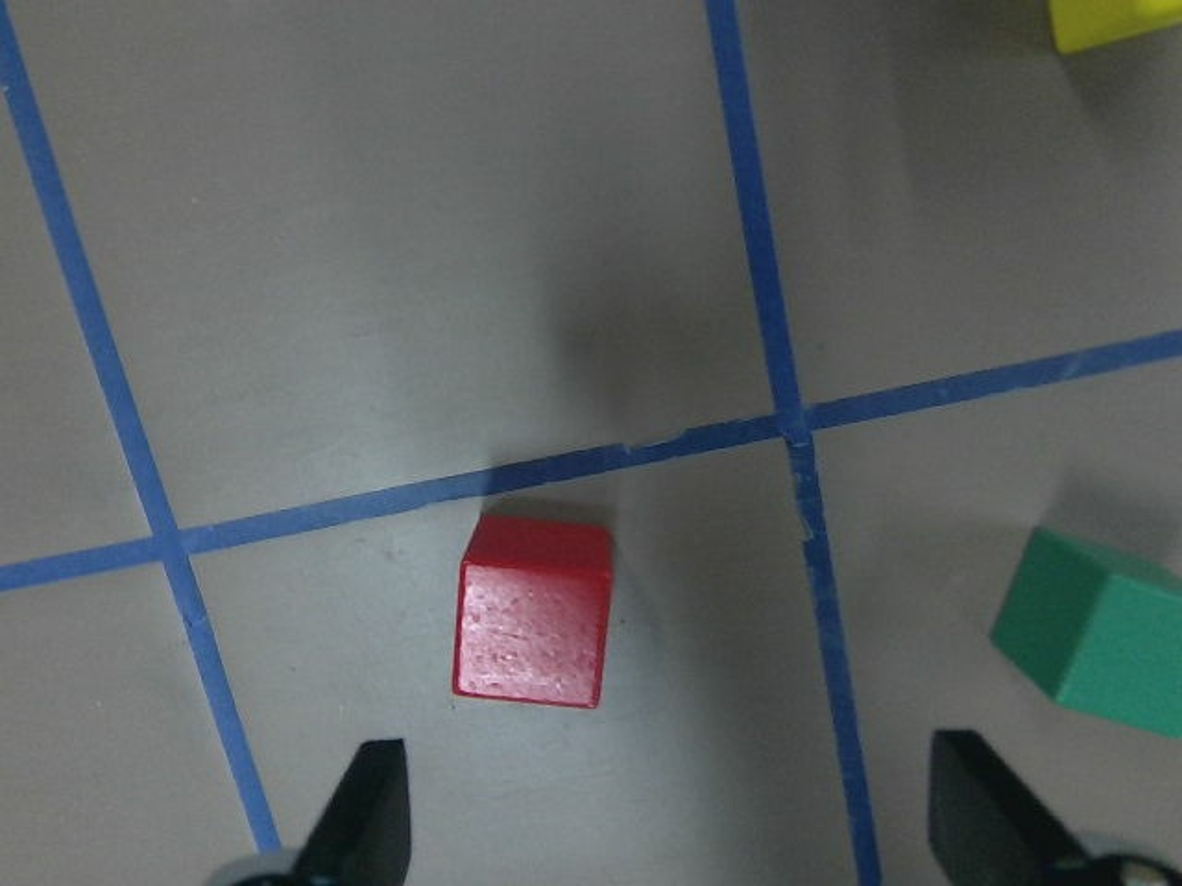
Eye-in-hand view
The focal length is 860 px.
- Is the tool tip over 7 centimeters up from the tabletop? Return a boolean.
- True
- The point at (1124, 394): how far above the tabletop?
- 0.0 centimeters
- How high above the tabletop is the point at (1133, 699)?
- 5.1 centimeters
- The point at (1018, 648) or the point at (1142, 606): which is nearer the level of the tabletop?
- The point at (1018, 648)
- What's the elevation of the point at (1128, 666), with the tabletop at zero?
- 5.1 centimeters
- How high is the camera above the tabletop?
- 30.7 centimeters
